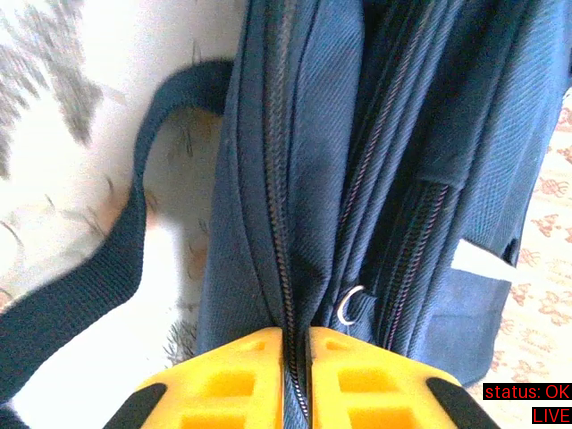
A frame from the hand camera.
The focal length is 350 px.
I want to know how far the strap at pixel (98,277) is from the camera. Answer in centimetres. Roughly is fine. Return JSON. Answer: {"answer_cm": 11}
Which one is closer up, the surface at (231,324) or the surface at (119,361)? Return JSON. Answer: {"answer": "surface at (231,324)"}
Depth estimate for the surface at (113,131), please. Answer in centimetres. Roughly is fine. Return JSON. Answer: {"answer_cm": 10}
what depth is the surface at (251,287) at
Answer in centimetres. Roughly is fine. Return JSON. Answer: {"answer_cm": 9}
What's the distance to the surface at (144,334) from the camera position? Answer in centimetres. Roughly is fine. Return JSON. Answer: {"answer_cm": 13}
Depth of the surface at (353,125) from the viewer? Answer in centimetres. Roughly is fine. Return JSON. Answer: {"answer_cm": 10}
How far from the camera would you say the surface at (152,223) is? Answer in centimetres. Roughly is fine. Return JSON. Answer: {"answer_cm": 12}
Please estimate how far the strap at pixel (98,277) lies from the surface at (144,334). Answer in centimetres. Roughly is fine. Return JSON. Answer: {"answer_cm": 3}
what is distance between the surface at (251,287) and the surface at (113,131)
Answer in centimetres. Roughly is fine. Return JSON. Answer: {"answer_cm": 6}
